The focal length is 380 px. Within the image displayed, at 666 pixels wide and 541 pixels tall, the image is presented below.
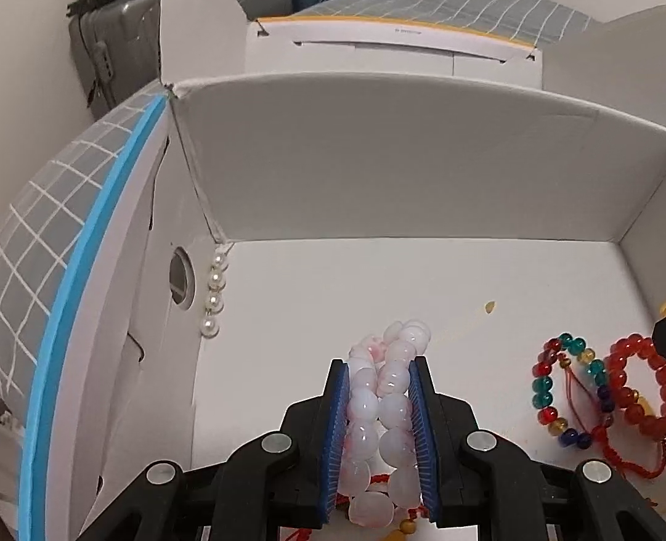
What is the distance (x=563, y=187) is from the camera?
216 mm

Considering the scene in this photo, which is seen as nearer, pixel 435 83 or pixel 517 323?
pixel 435 83

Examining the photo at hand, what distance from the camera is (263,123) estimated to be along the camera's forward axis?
7.25 inches

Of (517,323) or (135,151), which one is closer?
(135,151)

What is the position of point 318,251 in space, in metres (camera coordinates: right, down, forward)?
(-0.010, -0.013, 0.252)

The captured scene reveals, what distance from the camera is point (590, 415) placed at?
0.176m

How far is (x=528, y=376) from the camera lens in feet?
0.644

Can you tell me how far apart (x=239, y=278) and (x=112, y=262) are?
123 millimetres

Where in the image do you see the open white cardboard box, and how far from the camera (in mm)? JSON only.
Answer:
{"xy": [392, 174], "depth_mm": 214}

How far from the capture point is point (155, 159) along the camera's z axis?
0.505 feet

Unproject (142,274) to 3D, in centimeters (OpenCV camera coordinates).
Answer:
(-8.2, 0.1, 14.8)

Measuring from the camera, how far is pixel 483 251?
0.828 ft

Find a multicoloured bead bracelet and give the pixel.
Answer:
(559, 390)

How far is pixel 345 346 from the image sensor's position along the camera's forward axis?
0.213m

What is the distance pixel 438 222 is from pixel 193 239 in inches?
6.23

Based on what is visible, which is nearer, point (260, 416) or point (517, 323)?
point (260, 416)

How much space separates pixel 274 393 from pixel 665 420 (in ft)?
0.811

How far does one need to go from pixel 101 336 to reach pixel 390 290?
0.170m

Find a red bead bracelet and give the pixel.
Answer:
[642, 387]

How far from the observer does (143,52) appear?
0.495 meters

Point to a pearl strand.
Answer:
(215,294)

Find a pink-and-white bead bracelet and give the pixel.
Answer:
(386, 408)
